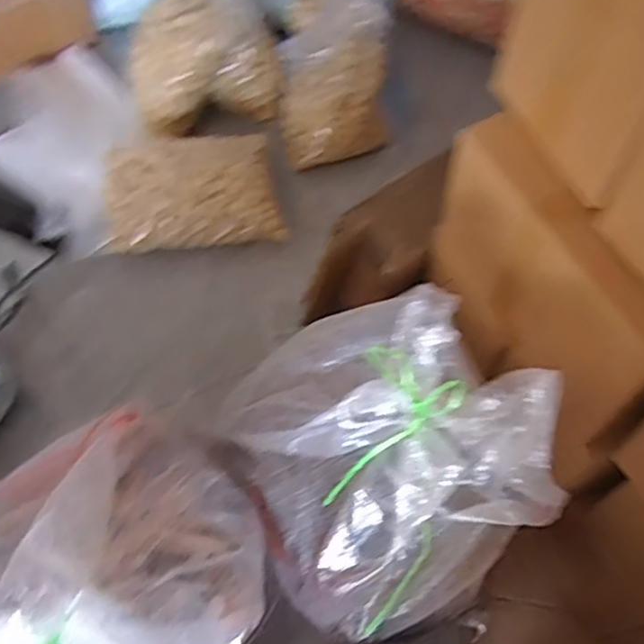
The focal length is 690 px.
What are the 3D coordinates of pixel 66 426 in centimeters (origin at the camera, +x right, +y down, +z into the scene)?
(-52.5, 21.6, 142.9)

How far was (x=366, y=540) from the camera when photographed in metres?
0.746

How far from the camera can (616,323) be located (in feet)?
2.193

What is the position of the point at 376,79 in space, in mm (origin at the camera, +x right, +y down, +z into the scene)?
(127, -549, 1599)

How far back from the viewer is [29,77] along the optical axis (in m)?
1.723

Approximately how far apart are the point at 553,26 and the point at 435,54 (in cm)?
115.1

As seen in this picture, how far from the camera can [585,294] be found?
2.267 feet

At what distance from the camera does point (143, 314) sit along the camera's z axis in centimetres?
151.3

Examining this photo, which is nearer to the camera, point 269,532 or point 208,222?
point 269,532

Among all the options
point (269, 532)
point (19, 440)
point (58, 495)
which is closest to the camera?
point (58, 495)

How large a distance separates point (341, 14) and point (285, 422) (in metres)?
1.220

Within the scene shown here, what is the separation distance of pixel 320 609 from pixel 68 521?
1.043ft

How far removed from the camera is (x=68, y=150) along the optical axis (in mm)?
1781

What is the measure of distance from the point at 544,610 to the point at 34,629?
857 mm

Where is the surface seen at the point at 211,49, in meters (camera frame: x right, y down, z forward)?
(-0.237, -0.586, 1.540)

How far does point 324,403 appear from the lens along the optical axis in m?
0.806

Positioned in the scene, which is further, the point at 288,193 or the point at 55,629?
the point at 288,193

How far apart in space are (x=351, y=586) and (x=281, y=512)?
0.155 meters

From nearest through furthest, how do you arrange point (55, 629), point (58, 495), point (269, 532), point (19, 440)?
point (55, 629)
point (58, 495)
point (269, 532)
point (19, 440)

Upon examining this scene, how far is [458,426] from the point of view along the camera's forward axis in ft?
2.213

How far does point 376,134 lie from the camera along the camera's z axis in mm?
1628

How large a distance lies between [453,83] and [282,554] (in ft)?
4.343

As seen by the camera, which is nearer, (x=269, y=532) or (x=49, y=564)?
(x=49, y=564)
